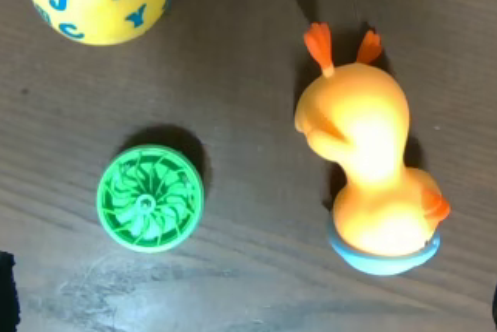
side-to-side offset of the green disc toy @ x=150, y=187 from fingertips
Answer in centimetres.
left: 4.6 cm
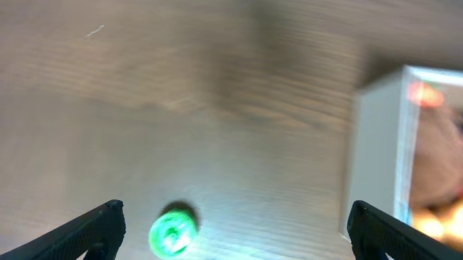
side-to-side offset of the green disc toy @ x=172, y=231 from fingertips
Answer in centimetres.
left: 7.0 cm
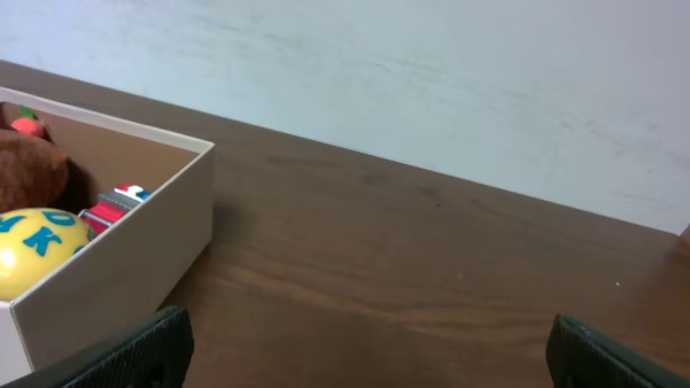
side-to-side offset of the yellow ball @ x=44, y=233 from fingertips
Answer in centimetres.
left: 16.7 cm
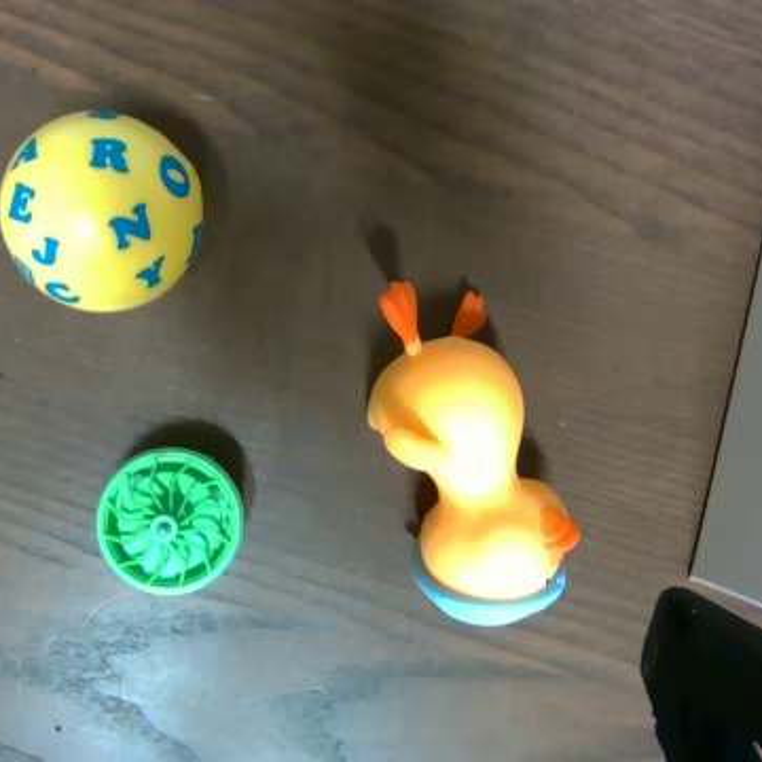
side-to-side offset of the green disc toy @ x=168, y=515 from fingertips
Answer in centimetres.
left: 4.8 cm
